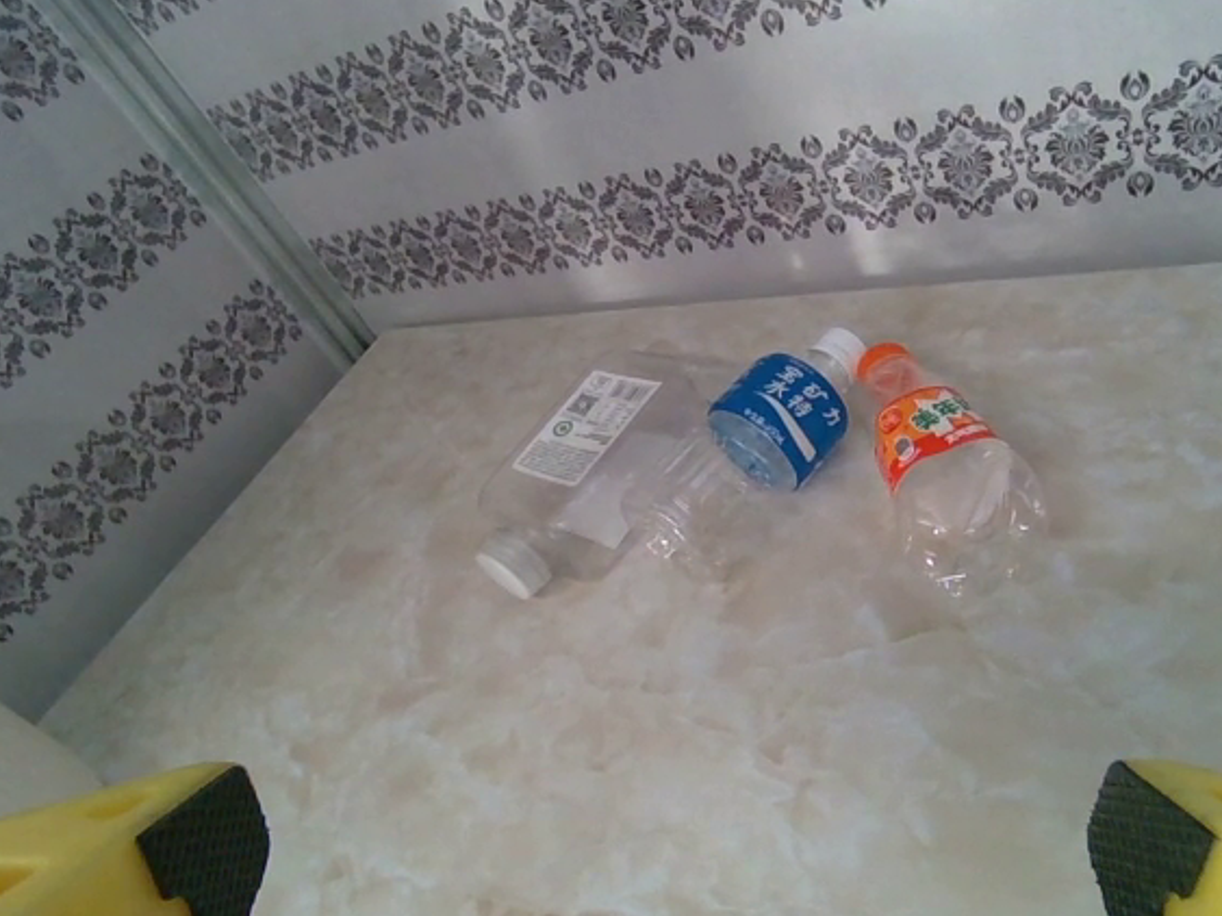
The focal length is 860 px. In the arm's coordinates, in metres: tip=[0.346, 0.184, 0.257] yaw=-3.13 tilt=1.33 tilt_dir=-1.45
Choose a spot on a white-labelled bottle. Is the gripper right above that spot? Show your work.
White-labelled bottle: at (584, 474)
Where the gripper would land: below the image
Error right in the image ≈ -0.130 m
Error up in the image ≈ 0.312 m
Image right, in the arm's axes = (cos(yaw), sin(yaw)) = (cos(-3.13), sin(-3.13)) = (-1.000, -0.012)
Image up, in the arm's axes = (-sin(yaw), cos(yaw)) = (0.012, -1.000)
Move = error right × image right + error up × image up = -0.130 × (-1.000, -0.012) + 0.312 × (0.012, -1.000) = (0.134, -0.310) m
Target = tip + move = (0.346, 0.184) + (0.134, -0.310) = (0.480, -0.126) m
Length of the move = √(0.134² + (-0.310)²) = 0.338 m
Lined up (within 0.02 m)? 0.338 ≥ 0.02, so no
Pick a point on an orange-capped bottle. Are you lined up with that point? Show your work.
Orange-capped bottle: at (951, 485)
Where the gripper would land: below the image
Error right in the image ≈ 0.049 m
Error up in the image ≈ 0.222 m
Image right, in the arm's axes = (cos(yaw), sin(yaw)) = (cos(-3.13), sin(-3.13)) = (-1.000, -0.012)
Image up, in the arm's axes = (-sin(yaw), cos(yaw)) = (0.012, -1.000)
Move = error right × image right + error up × image up = 0.049 × (-1.000, -0.012) + 0.222 × (0.012, -1.000) = (-0.046, -0.223) m
Target = tip + move = (0.346, 0.184) + (-0.046, -0.223) = (0.300, -0.039) m
Length of the move = √((-0.046)² + (-0.223)²) = 0.228 m
Lined up (within 0.02 m)? 0.228 ≥ 0.02, so no
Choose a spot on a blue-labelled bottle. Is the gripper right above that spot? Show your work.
Blue-labelled bottle: at (767, 420)
Where the gripper would land: below the image
Error right in the image ≈ -0.025 m
Error up in the image ≈ 0.298 m
Image right, in the arm's axes = (cos(yaw), sin(yaw)) = (cos(-3.13), sin(-3.13)) = (-1.000, -0.012)
Image up, in the arm's axes = (-sin(yaw), cos(yaw)) = (0.012, -1.000)
Move = error right × image right + error up × image up = -0.025 × (-1.000, -0.012) + 0.298 × (0.012, -1.000) = (0.029, -0.298) m
Target = tip + move = (0.346, 0.184) + (0.029, -0.298) = (0.375, -0.114) m
Length of the move = √(0.029² + (-0.298)²) = 0.299 m
Lined up (within 0.02 m)? 0.299 ≥ 0.02, so no
